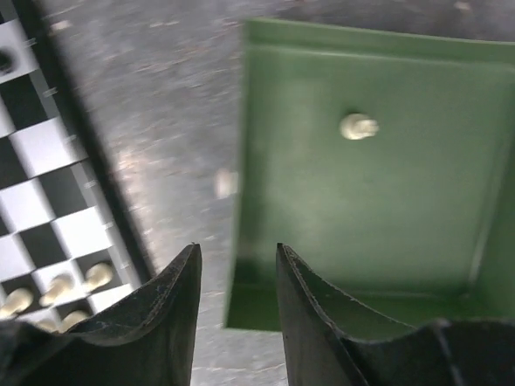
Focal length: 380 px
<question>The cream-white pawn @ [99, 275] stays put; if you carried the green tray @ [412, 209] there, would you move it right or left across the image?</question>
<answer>Left</answer>
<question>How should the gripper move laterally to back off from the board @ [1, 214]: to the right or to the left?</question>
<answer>Right</answer>
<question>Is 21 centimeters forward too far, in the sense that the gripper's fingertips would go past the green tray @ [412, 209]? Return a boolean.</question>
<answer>True</answer>
